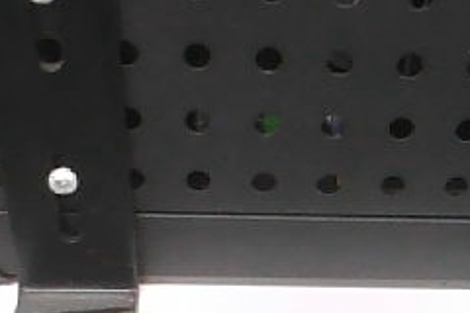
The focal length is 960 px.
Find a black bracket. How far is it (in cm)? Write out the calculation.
Position in the image: (49, 42)
Opposite edges: (11, 217), (132, 205)
Size in the image = √((132 − 11)² + (217 − 205)²) = 122 px
True size ≈ 3.0 cm
Depth = focal length × true size ÷ size in the image = 960 × 3.0 ÷ 122 = 23.6 cm
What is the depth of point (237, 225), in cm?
25.2
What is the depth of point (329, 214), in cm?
25.2
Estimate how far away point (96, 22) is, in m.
0.215
